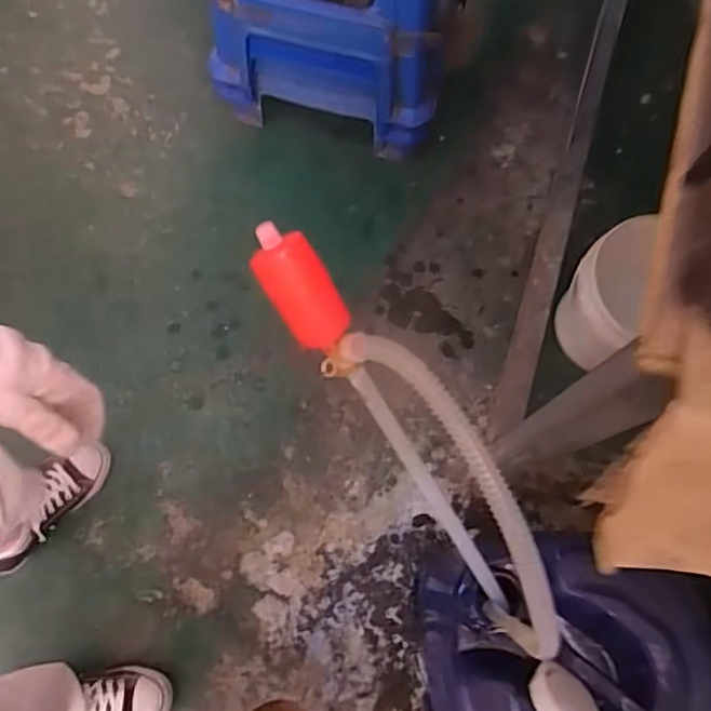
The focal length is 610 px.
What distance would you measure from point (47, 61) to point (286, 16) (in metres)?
0.640

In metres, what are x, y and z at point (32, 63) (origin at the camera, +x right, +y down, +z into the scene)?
(-0.675, -0.612, 1.267)

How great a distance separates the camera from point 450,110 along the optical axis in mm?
1383

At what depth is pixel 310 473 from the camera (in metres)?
1.025

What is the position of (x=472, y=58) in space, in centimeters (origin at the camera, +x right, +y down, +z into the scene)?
(26.1, -66.0, 134.8)

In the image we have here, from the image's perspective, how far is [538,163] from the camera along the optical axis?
120.3 cm

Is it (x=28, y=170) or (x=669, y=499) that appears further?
(x=28, y=170)

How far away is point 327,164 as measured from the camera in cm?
120.2

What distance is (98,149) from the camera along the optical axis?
120.0cm

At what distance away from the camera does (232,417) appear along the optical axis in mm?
1047

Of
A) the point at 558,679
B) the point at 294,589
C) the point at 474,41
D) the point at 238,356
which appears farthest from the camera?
the point at 474,41

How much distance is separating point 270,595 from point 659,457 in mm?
817

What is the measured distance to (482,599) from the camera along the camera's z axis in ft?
2.205

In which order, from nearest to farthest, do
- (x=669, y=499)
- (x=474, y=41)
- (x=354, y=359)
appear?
(x=669, y=499) < (x=354, y=359) < (x=474, y=41)

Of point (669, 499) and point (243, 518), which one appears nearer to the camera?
point (669, 499)

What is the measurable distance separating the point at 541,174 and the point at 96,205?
2.843 ft

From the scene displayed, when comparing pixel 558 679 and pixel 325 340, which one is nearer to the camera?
pixel 325 340

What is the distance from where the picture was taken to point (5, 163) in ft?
3.939

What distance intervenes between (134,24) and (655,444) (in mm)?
1414

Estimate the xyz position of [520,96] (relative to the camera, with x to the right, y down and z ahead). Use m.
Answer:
(0.361, -0.567, 1.327)

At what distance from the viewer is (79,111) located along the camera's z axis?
1.230 m

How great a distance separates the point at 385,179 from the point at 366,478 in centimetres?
58.1

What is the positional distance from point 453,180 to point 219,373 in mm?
585
